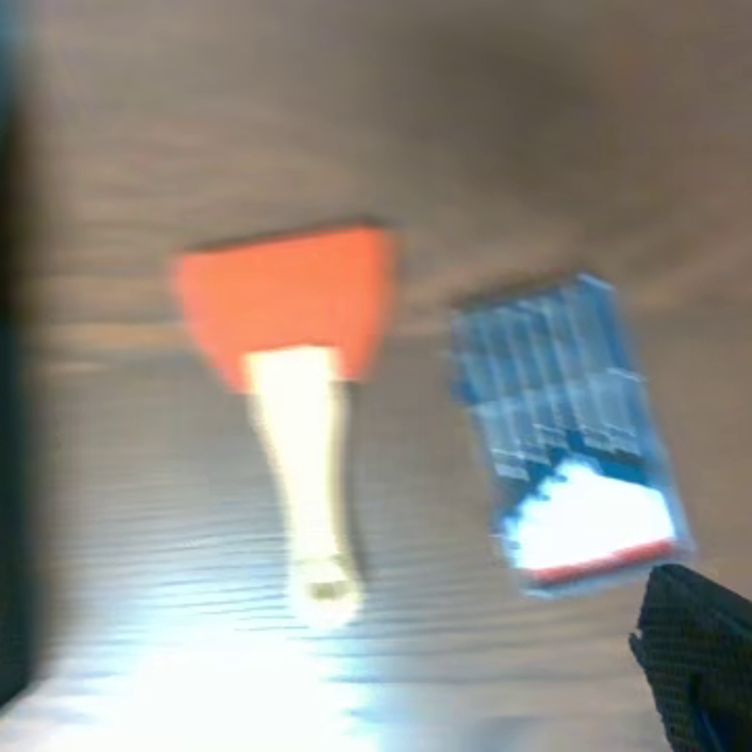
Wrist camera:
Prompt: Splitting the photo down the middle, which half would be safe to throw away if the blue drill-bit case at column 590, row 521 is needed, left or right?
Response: left

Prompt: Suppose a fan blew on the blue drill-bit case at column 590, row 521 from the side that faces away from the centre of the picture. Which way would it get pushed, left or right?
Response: left

